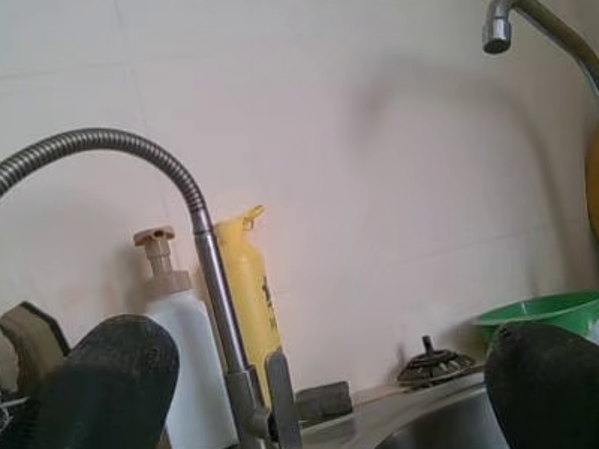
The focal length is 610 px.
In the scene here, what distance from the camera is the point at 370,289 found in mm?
619

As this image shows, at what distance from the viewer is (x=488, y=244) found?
0.68m

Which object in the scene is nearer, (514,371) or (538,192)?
(514,371)

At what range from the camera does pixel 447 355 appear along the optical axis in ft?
1.93

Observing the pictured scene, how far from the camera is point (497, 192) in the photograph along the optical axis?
0.70 m

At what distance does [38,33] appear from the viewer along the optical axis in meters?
0.55

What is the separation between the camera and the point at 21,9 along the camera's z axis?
1.809 feet

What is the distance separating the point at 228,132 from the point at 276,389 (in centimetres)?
27.4

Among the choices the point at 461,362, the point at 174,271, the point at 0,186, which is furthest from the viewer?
the point at 461,362

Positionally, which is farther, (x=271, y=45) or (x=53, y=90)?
(x=271, y=45)

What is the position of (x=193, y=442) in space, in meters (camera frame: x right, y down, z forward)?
(-0.086, 0.177, 0.482)

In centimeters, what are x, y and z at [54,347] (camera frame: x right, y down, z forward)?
(-18.0, 9.1, 44.2)

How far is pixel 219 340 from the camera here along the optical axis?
472 millimetres

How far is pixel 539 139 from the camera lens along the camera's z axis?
733 mm

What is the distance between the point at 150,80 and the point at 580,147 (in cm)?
50.9

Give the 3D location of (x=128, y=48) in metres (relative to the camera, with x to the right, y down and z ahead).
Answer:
(-0.159, -0.162, 0.578)

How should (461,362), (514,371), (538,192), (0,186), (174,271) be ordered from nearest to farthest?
(514,371) → (0,186) → (174,271) → (461,362) → (538,192)

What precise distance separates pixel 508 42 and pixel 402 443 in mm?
338

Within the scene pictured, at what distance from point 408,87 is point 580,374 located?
0.64 metres

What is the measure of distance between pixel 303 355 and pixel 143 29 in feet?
1.13

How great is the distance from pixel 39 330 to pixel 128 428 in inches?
16.01

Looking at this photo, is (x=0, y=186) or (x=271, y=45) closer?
(x=0, y=186)

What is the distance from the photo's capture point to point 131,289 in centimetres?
53.4
